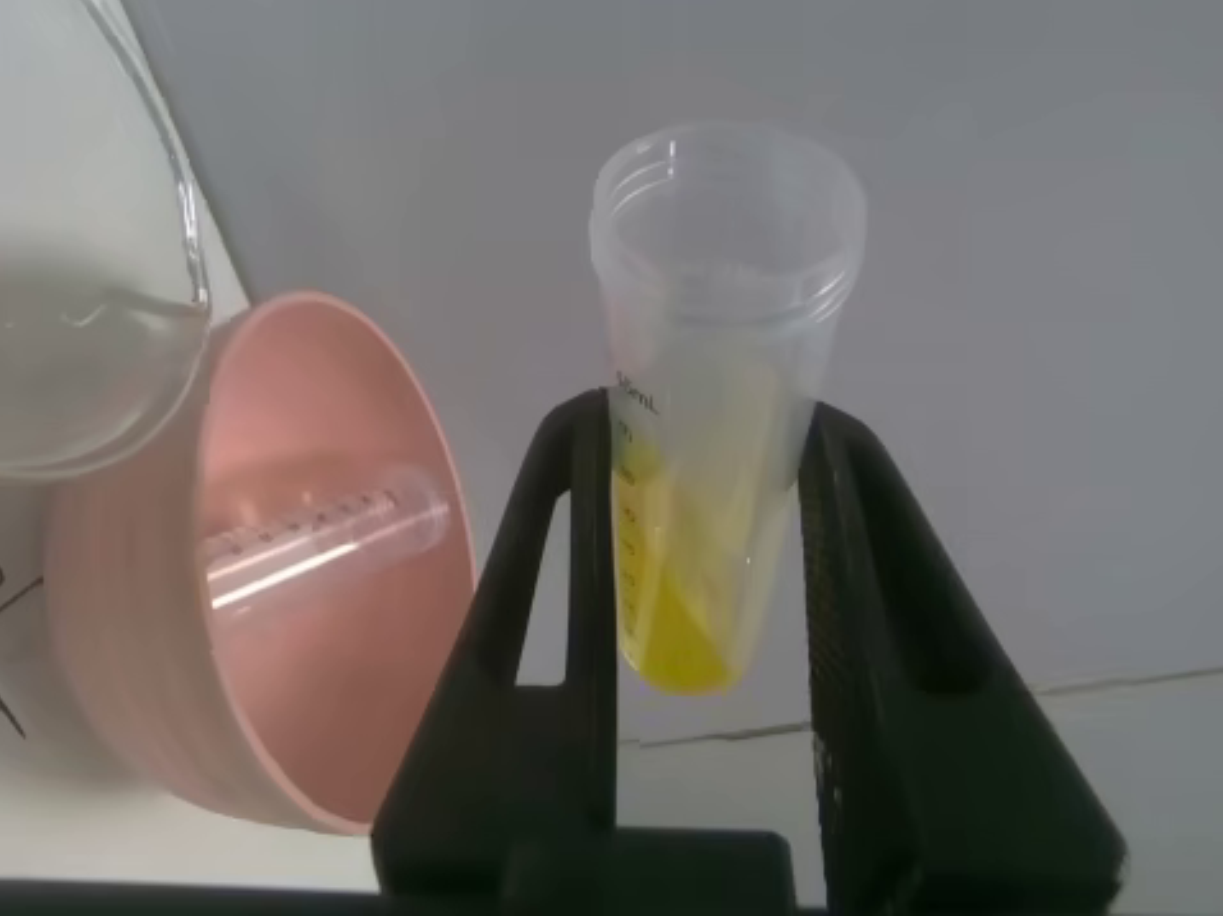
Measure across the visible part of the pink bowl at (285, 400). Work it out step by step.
True size ~ 13.7 cm
Edge pixels: (158, 780), (369, 323)
Apparent size = sqrt((369 - 158)**2 + (780 - 323)**2) = 503 px
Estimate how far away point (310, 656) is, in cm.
27.4
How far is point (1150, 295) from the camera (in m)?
0.306
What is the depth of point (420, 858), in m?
0.066
